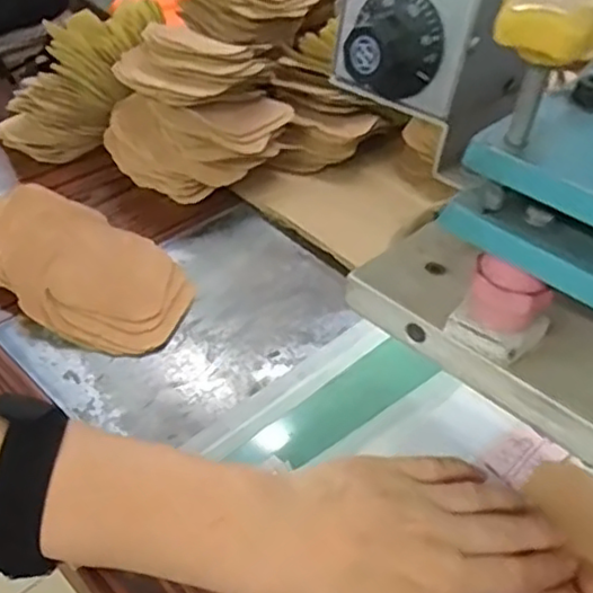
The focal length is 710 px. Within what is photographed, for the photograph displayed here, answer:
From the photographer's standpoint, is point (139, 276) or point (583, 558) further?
point (139, 276)

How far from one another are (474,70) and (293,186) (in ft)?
0.904

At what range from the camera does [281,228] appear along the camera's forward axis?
0.582 meters

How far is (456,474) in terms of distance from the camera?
35.6 cm

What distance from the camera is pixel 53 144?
612 mm

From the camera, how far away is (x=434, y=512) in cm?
32.7

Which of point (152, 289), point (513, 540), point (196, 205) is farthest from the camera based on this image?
point (196, 205)

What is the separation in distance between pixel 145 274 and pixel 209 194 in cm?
12.3

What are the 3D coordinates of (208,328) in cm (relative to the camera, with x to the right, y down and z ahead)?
(-6.1, 2.2, 48.0)

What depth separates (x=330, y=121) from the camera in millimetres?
626

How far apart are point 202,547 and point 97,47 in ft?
1.679

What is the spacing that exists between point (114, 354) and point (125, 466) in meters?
0.193

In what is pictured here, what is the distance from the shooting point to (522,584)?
335 millimetres

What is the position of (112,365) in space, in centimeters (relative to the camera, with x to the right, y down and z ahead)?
(-11.8, 4.4, 44.3)

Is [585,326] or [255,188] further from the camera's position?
[255,188]

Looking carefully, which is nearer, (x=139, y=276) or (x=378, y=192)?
(x=139, y=276)

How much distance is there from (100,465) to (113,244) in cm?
28.0

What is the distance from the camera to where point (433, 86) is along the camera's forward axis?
36.6 cm

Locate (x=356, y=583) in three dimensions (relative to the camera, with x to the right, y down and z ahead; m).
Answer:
(0.024, 0.118, 0.290)

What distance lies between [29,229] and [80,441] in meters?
0.261

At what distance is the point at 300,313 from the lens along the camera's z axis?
50.0 centimetres

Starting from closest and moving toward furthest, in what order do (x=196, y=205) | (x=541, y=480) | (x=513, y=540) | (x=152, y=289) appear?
(x=513, y=540)
(x=541, y=480)
(x=152, y=289)
(x=196, y=205)

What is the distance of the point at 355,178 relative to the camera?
0.647 meters
